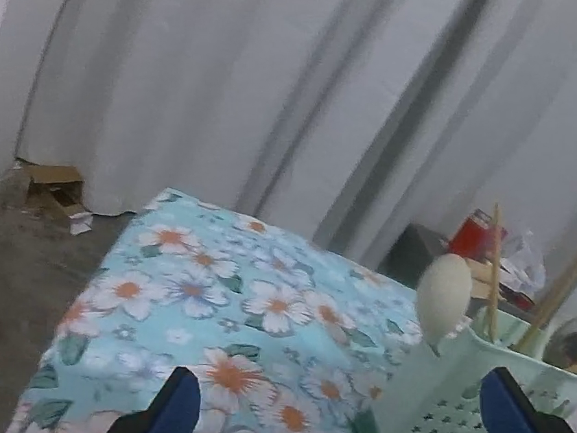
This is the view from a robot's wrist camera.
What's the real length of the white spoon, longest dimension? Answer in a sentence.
The object referred to as the white spoon is roughly 2.7 in long.
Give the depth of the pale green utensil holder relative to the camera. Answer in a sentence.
The camera's distance to the pale green utensil holder comes out to 11.7 in.
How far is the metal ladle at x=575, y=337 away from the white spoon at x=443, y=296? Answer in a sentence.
The segment joining the metal ladle and the white spoon has a length of 5.6 in.
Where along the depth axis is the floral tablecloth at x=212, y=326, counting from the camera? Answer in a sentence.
The distance between the lens and the floral tablecloth is 13.1 in.
